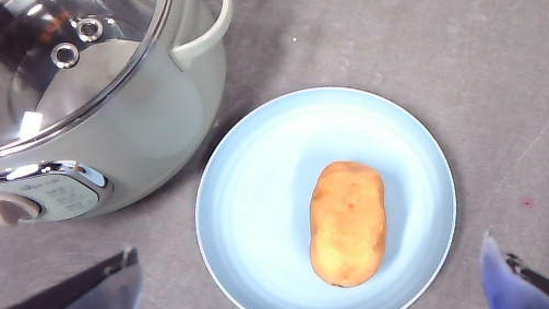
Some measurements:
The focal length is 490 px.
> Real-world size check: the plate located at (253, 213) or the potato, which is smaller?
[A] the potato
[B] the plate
[A]
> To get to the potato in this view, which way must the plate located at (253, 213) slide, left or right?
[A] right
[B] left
[A]
